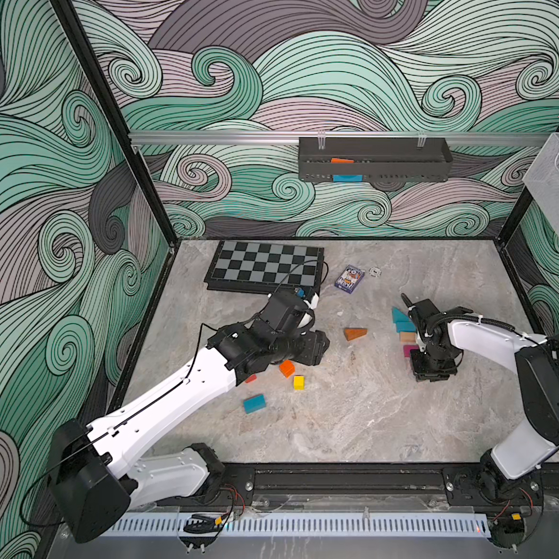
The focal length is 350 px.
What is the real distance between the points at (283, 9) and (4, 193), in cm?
66.2
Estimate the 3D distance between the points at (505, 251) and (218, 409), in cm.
109.0
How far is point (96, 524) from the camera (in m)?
0.41
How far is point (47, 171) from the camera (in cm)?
72.0
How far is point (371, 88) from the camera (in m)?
0.89
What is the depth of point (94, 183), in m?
0.86
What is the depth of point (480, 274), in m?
1.14
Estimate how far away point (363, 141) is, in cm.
96.4
